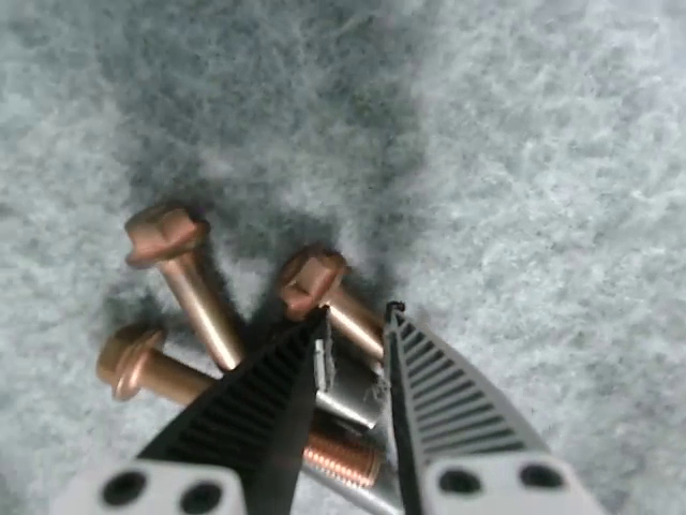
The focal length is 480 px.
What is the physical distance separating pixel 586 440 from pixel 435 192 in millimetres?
95

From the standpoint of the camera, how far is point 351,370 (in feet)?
0.418

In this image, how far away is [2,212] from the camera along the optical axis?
0.393 feet

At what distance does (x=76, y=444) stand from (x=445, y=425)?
116 mm

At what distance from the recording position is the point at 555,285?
0.435 feet

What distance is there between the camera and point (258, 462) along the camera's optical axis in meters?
0.083

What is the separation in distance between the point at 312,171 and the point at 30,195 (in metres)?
0.069

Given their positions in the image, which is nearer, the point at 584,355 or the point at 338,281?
the point at 338,281

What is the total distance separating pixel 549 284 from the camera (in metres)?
0.133

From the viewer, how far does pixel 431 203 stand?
0.405ft

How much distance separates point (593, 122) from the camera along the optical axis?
0.118 m

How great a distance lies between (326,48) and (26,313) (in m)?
0.104

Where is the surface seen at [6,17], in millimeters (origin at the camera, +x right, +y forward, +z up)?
(-74, 105, 53)

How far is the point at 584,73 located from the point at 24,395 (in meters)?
0.171

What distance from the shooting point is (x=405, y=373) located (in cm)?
10.3

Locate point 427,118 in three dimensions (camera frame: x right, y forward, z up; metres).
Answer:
(0.020, 0.116, 0.033)

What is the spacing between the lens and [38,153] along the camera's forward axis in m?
0.115

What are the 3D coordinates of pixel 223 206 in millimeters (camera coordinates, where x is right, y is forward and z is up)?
(-30, 121, 13)

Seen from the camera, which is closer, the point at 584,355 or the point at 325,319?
the point at 325,319

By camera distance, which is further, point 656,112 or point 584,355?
point 584,355

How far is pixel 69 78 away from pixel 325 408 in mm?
100
